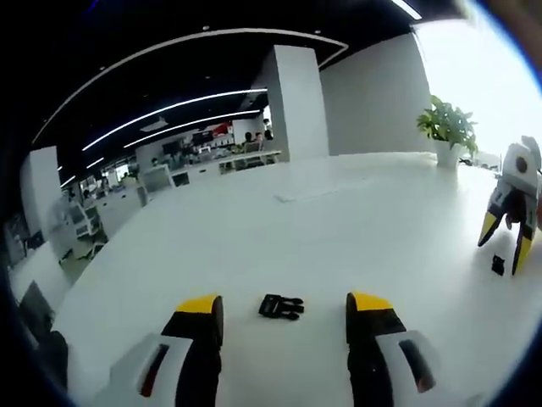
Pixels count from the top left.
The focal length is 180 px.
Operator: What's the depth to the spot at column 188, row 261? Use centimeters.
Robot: 19.9 centimeters.
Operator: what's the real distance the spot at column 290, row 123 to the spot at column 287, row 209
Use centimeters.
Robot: 261.7 centimeters.
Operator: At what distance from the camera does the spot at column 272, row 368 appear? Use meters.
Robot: 0.080 meters.
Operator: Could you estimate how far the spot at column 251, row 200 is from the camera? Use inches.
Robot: 15.2 inches.
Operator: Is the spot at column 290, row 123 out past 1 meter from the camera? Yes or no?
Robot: Yes.
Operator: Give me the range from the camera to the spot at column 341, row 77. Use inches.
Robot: 96.1 inches.
